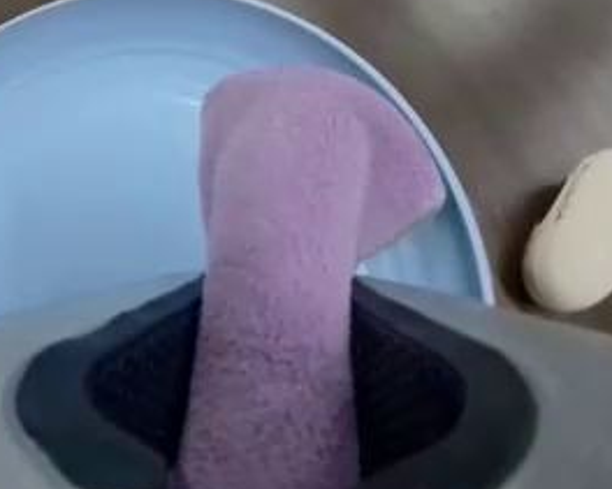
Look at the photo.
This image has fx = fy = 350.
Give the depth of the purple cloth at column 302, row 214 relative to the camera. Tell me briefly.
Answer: Close to 3.7 inches.
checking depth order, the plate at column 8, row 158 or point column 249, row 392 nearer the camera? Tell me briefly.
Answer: point column 249, row 392
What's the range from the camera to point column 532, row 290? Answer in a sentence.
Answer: The camera is 5.0 inches from point column 532, row 290.
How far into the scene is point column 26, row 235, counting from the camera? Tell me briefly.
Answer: About 5.0 inches.
